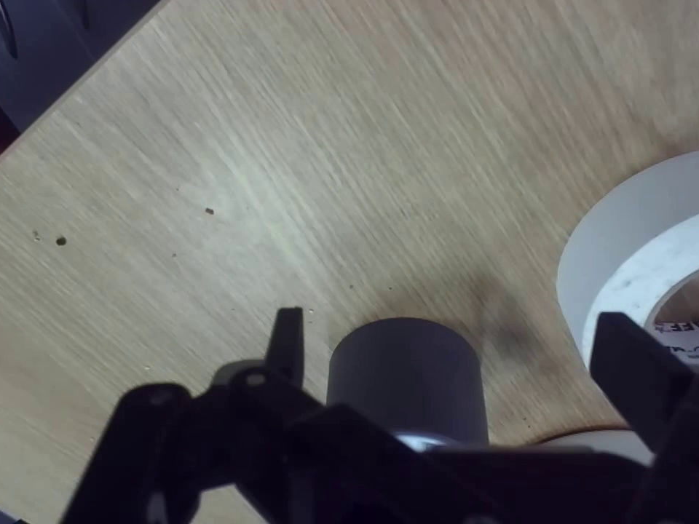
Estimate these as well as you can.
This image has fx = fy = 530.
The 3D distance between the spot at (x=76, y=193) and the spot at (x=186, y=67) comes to 10.0 cm.
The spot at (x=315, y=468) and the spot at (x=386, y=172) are 20.0 cm apart.
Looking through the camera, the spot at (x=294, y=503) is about 9.8 cm away.
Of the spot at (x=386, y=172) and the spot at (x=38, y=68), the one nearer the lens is the spot at (x=386, y=172).
